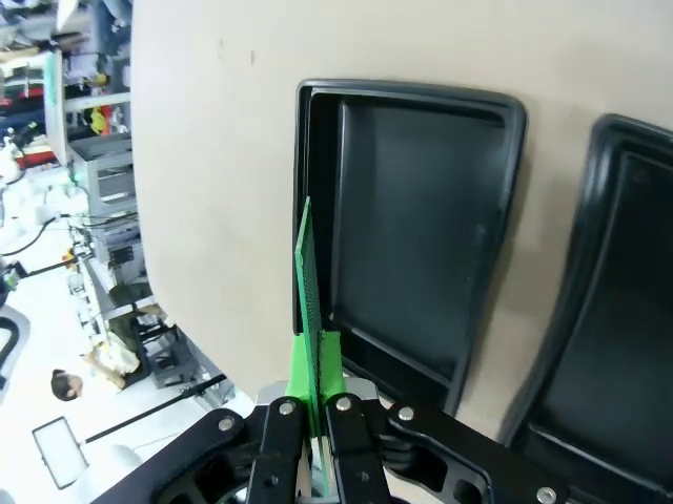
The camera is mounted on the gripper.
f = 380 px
Compare the spot at [160, 237] with the spot at [74, 55]: which one is closer to the camera? -> the spot at [160, 237]
camera distance: the spot at [523, 333] less than the spot at [612, 320]? -> no
Please estimate how far the spot at [304, 56] lies from the spot at [612, 320]. (in millimetres) Say it as you would aloud. -> two hundred fifty-four millimetres
